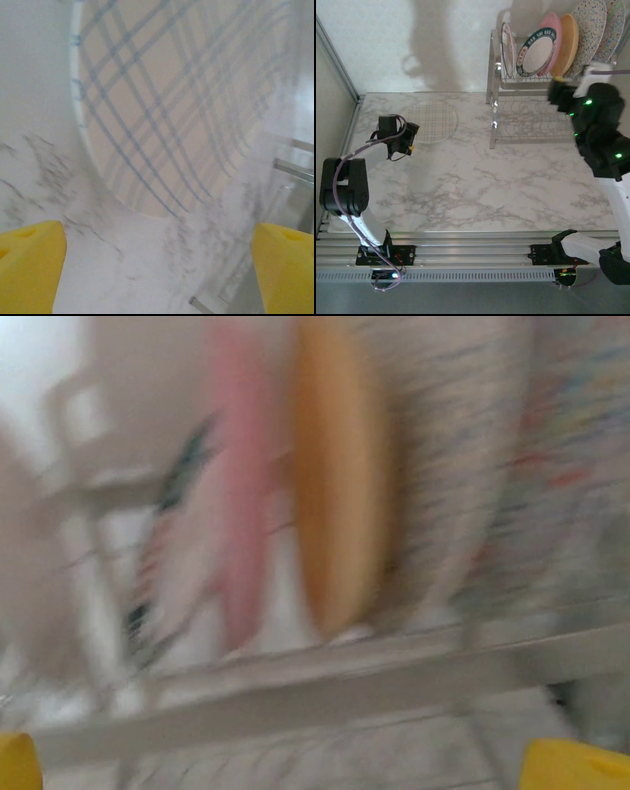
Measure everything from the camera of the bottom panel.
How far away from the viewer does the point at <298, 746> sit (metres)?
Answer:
around 0.682 m
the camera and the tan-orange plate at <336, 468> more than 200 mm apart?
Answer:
yes
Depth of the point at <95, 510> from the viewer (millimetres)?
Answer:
around 474 mm
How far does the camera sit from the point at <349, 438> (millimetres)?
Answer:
around 265 mm
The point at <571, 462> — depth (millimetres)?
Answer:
around 277 mm
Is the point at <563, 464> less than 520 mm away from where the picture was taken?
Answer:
yes
